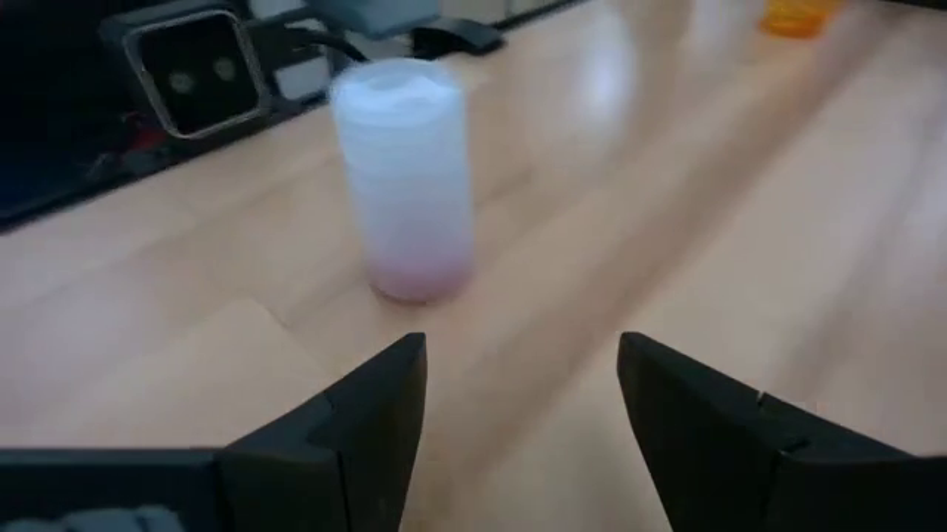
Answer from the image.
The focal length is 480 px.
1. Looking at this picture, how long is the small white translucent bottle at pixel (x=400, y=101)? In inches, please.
2.6 in
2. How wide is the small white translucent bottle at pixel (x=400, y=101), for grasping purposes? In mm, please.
32 mm
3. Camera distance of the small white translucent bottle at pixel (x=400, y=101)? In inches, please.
4.3 in
